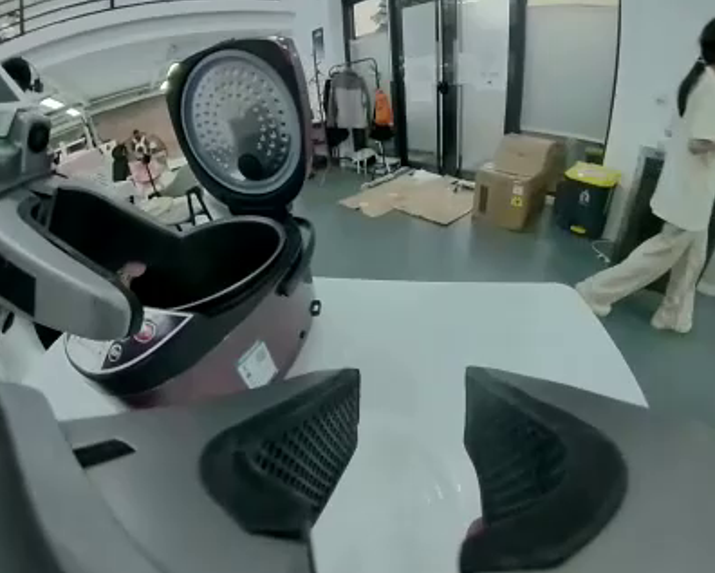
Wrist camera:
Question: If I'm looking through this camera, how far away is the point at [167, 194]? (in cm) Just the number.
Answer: 202.4

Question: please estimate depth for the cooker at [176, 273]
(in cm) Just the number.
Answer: 44.5

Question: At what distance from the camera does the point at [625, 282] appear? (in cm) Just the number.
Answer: 100.2

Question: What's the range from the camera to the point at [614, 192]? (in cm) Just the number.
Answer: 142.5

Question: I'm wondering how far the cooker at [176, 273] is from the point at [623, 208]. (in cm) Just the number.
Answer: 255.3

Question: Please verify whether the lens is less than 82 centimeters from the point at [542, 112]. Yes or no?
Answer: No

